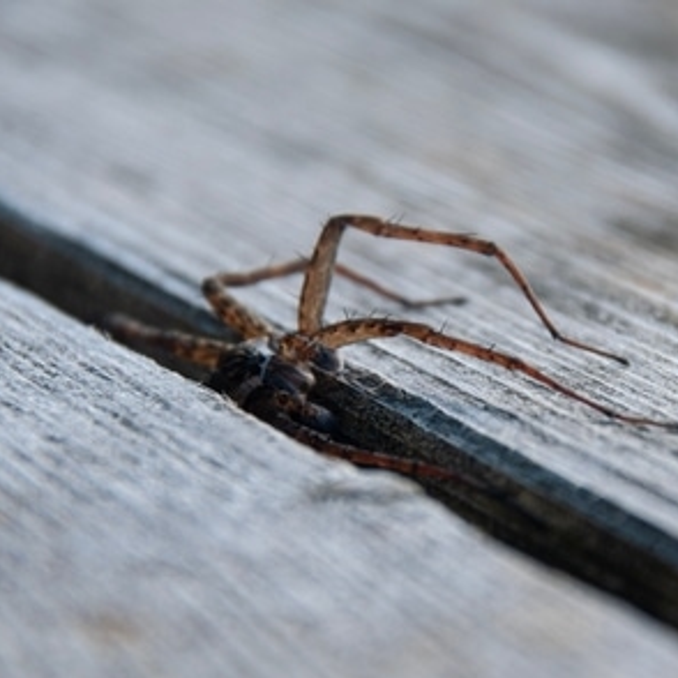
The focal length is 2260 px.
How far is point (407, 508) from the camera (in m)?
0.137
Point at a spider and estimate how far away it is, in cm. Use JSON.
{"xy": [317, 344], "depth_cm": 16.9}
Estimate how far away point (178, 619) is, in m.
0.129
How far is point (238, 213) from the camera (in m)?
0.195
